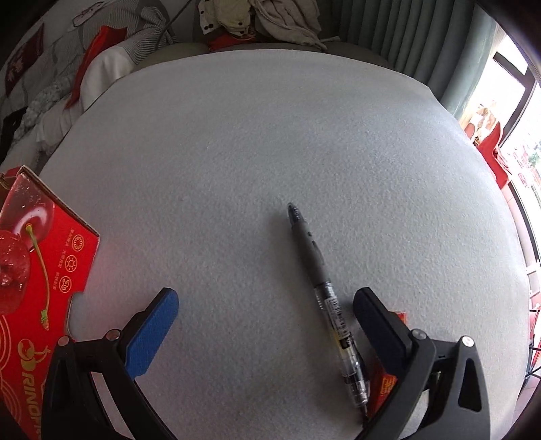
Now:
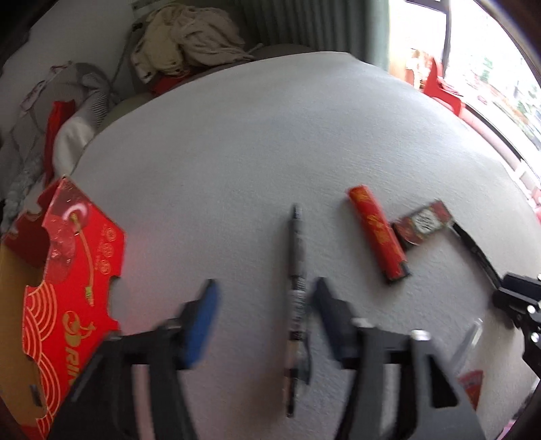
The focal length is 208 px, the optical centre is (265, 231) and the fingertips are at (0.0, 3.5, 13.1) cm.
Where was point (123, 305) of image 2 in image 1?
[83, 325]
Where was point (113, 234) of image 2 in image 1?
[81, 241]
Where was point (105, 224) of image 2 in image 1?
[72, 229]
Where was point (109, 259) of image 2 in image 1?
[71, 274]
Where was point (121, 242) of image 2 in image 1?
[90, 250]
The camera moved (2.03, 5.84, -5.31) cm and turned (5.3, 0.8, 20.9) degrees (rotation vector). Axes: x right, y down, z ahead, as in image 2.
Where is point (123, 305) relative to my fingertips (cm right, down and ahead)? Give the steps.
Same point in image 1: (83, 325)
Lens distortion: too large to triangulate
Depth ≈ 13.7 cm
Right of the camera ≈ -11.9 cm
Down from the camera ≈ 6.2 cm
Offset = (right, down, depth) - fingertips = (-11.9, 6.2, 13.7) - (0.0, 3.5, 13.1) = (-11.9, 2.7, 0.6) cm
Is that point where the fingertips would close? no
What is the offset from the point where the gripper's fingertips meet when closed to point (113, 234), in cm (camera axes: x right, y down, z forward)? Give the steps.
Same point in image 1: (81, 241)
Lens distortion: too large to triangulate
Depth ≈ 15.0 cm
Right of the camera ≈ -13.6 cm
Down from the camera ≈ 0.3 cm
Offset = (right, down, depth) - fingertips = (-13.6, 0.3, 15.0) - (0.0, 3.5, 13.1) = (-13.6, -3.2, 1.9) cm
Is that point where the fingertips would close? no
